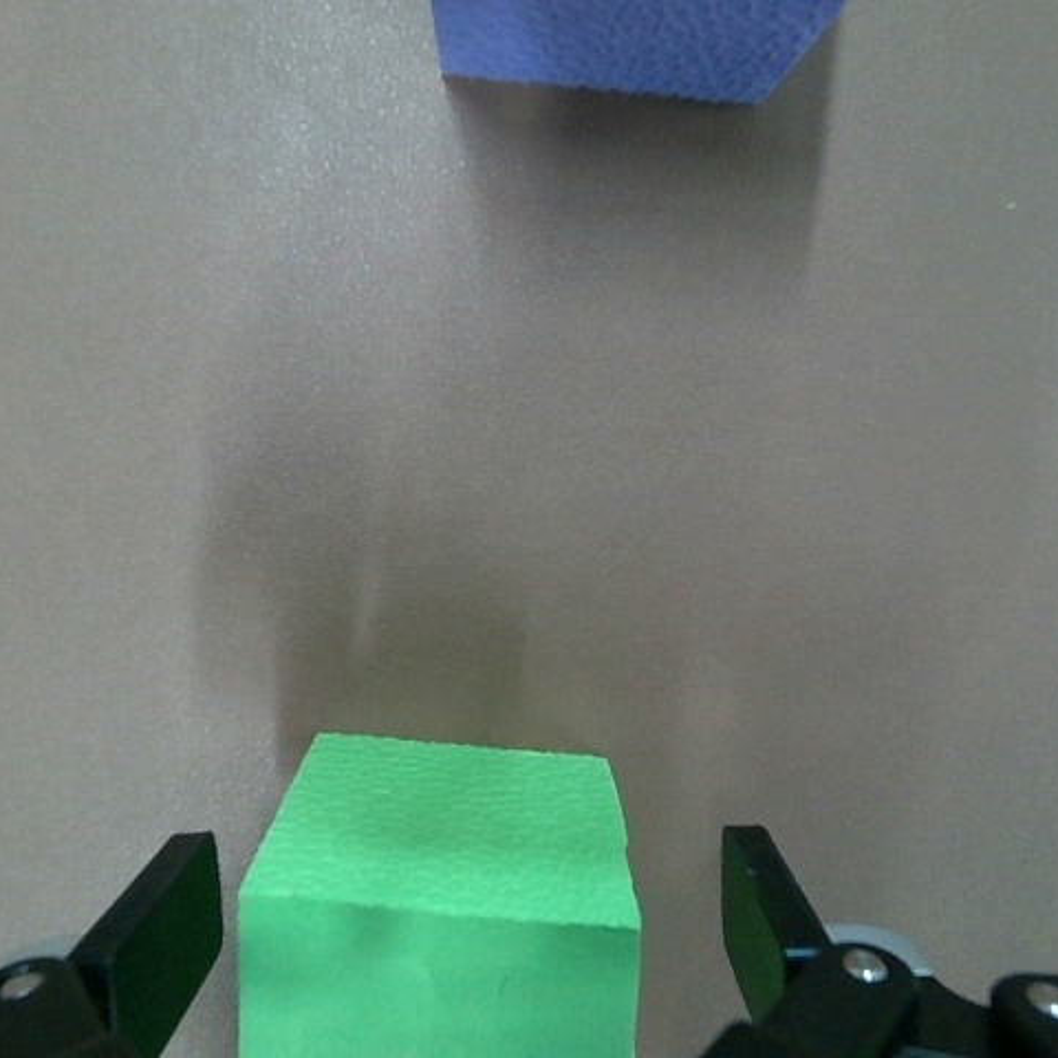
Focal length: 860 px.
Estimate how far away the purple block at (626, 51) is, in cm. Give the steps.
Physical size ≈ 6.0 cm
Edges: (439, 51), (803, 51)
Size in pixels = 803 - 439 = 364 px
Depth = focal length · physical size / size in pixels = 860 · 6.0 / 364 = 14.2 cm
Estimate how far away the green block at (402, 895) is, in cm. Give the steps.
Physical size ≈ 5.4 cm
Edges: (241, 895), (633, 895)
Size in pixels = 633 - 241 = 392 px
Depth = focal length · physical size / size in pixels = 860 · 5.4 / 392 = 11.8 cm
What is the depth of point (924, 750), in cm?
17.9
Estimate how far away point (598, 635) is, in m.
0.172
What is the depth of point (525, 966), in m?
0.113
